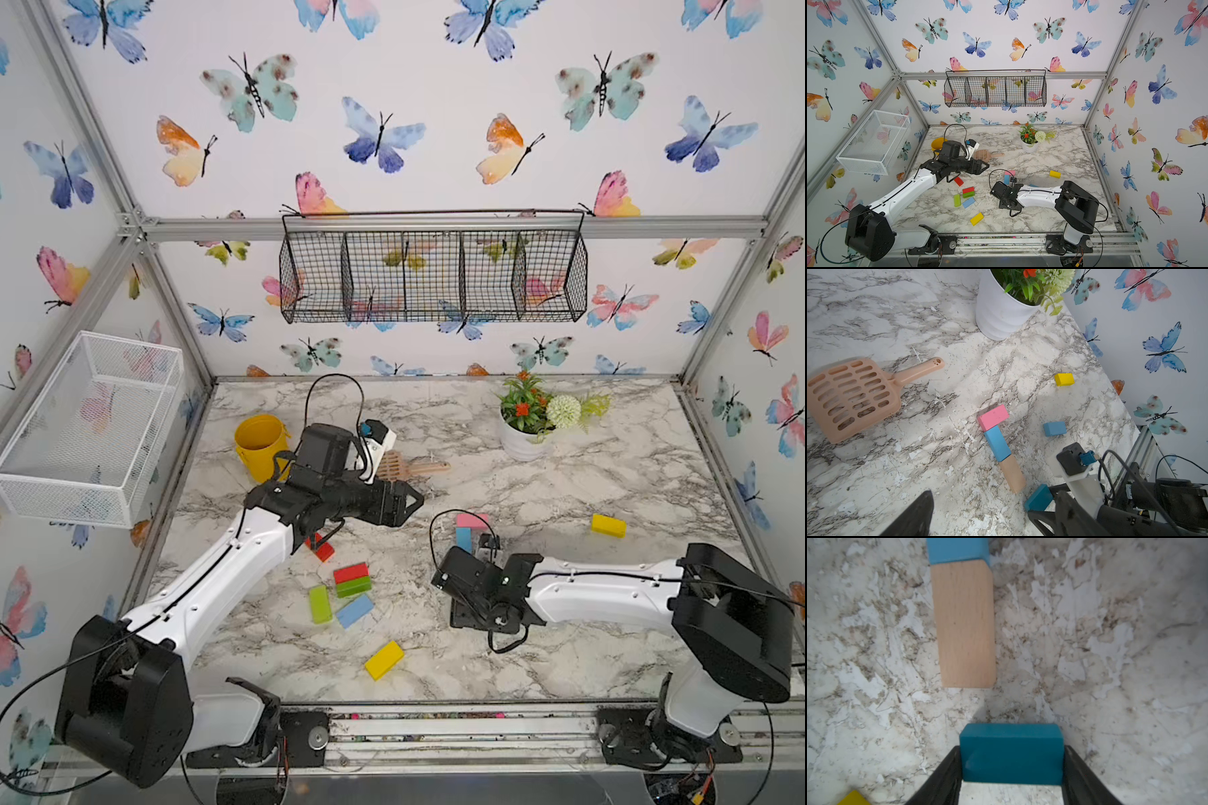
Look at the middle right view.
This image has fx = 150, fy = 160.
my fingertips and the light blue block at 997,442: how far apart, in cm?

approx 19.4 cm

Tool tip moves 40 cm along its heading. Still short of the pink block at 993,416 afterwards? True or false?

False

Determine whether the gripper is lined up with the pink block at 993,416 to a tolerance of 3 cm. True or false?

False

